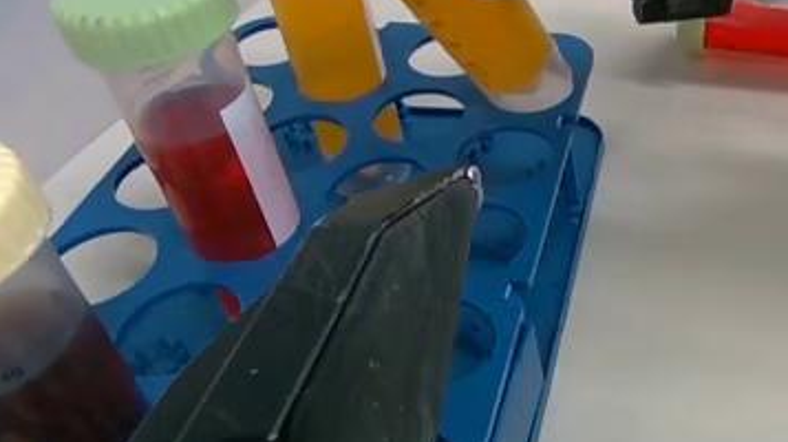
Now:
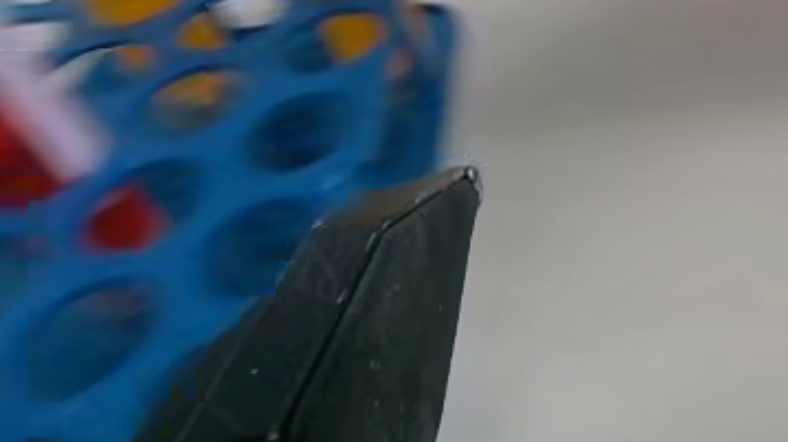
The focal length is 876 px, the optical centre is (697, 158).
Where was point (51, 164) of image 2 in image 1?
[259, 225]
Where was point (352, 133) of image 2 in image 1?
[516, 248]
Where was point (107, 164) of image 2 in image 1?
[304, 236]
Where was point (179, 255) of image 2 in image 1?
hidden
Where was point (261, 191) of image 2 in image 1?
hidden
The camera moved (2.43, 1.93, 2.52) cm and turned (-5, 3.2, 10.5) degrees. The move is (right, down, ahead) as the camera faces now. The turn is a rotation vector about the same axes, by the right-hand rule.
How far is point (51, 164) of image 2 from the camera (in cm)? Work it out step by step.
Same point in image 1: (259, 225)
Lens distortion: too large to triangulate
Estimated depth ≈ 19.4 cm
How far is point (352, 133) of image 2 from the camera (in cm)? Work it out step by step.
Same point in image 1: (516, 248)
Lens distortion: small
With the camera's turn undone = (516, 248) rotated by (5, -3.2, -10.5) degrees = (479, 208)
Shift in x = 479 − 352 = 127 px
Pixels from centre = 479 − 697 = -218 px
Depth = (focal length × move right − pixels from centre × move ahead) ÷ shift = (876 × 2.43 − (-218) × 2.52) ÷ 127 = (2128.68 − (-549.36)) ÷ 127 = 2678.04 ÷ 127 = 21.1 cm
